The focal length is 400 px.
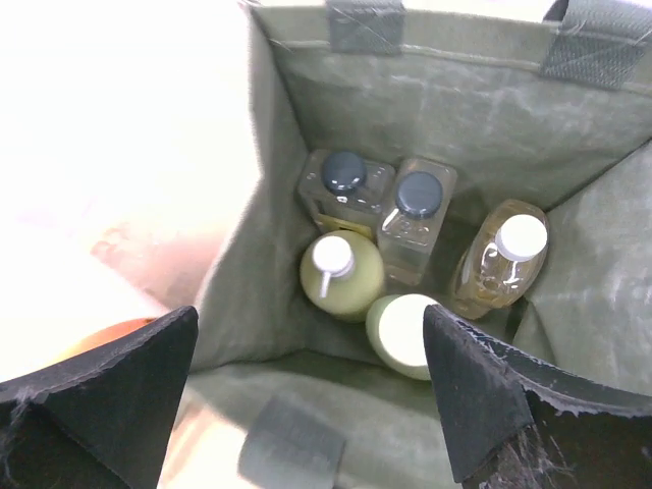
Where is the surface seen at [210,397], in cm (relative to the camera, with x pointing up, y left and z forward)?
(-6.4, 5.1, 16.7)

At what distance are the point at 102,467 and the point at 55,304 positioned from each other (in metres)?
0.245

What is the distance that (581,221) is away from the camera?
11.03 inches

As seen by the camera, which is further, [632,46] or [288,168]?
[288,168]

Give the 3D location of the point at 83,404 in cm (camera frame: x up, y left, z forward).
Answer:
(-3.2, 5.0, 7.9)

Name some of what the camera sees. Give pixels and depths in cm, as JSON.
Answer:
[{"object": "canvas bag", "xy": [458, 112], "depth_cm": 25.6}, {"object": "green white-capped bottle", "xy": [402, 331], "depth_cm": 26.9}, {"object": "pale green pump bottle", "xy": [341, 273], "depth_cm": 31.3}, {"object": "amber white-capped bottle", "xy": [504, 255], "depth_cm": 29.1}]

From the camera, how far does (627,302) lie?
213 mm

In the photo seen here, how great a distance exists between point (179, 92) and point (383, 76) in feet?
1.439

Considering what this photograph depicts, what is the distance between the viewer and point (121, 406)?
0.308 feet

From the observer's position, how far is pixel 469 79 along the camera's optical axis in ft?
0.743

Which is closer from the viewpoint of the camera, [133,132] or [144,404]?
[144,404]

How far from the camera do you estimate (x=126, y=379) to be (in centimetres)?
9.6

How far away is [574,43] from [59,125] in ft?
1.721

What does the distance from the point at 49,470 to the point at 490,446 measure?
0.088 metres

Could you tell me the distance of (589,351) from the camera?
0.235m

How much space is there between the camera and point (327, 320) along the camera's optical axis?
45.5cm

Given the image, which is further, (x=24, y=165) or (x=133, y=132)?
(x=133, y=132)

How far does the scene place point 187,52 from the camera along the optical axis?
0.592 metres
